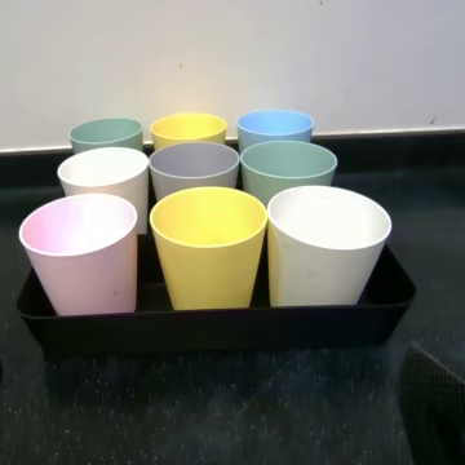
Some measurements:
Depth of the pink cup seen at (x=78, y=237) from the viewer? 11.5 inches.
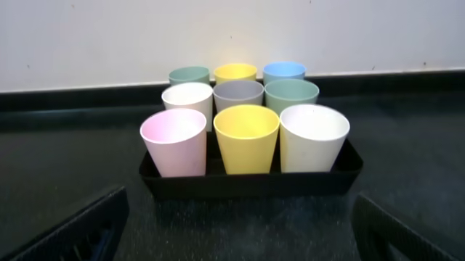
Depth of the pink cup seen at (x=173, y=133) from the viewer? 11.4 inches.
